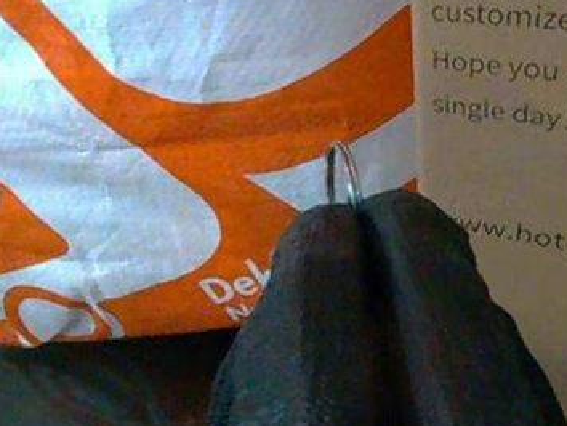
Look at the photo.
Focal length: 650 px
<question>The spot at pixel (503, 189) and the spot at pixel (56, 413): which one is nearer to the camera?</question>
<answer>spot at pixel (503, 189)</answer>
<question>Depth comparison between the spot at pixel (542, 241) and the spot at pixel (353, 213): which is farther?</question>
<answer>spot at pixel (542, 241)</answer>
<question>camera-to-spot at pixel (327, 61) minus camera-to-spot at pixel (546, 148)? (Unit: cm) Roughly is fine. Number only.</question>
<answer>4</answer>
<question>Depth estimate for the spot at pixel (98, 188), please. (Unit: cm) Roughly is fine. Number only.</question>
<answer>26</answer>
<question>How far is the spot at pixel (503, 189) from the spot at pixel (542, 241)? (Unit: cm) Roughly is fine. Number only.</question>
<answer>2</answer>
